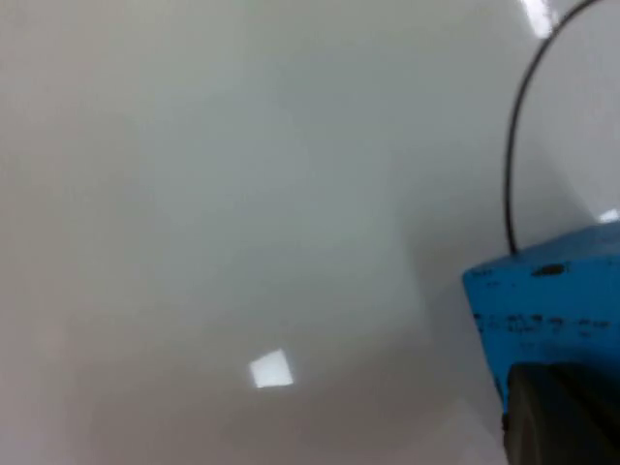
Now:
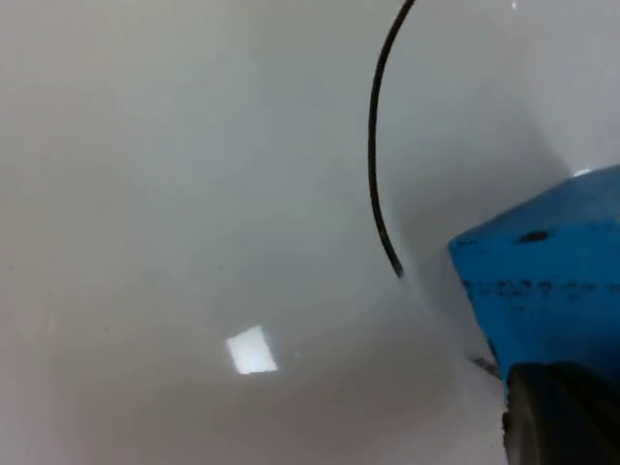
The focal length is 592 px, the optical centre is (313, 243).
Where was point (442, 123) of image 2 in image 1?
[559, 149]
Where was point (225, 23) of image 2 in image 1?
[374, 53]
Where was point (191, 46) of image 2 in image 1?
[346, 73]
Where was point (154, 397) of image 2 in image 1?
[310, 386]
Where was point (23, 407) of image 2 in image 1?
[203, 387]
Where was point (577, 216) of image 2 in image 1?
moved
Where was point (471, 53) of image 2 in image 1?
[584, 87]
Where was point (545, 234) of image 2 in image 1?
moved
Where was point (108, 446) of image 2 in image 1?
[272, 428]
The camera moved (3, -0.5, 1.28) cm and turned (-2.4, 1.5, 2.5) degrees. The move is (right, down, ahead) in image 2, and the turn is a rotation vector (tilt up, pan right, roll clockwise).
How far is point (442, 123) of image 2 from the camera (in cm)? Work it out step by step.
Same point in image 1: (559, 149)
Lens distortion: small
Corrected for the turn = (559, 149) rotated by (2.4, -1.5, -2.5) degrees = (538, 114)
Parallax in x = 538 - 442 = 96 px
Pixels from centre = 538 - 313 = 225 px
Depth = (focal length × move right - pixels from centre × move ahead) / parallax = (592 × 3 - 225 × 1.28) / 96 = (1776 - 288) / 96 = 1488 / 96 = 15.5 cm
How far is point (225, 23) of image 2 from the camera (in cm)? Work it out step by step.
Same point in image 1: (374, 53)
Lens distortion: small
Corrected for the turn = (374, 53) rotated by (2.4, -1.5, -2.5) degrees = (350, 24)
Parallax in x = 350 - 225 = 125 px
Pixels from centre = 350 - 313 = 37 px
Depth = (focal length × move right - pixels from centre × move ahead) / parallax = (592 × 3 - 37 × 1.28) / 125 = (1776 - 47.36) / 125 = 1728.64 / 125 = 13.8 cm
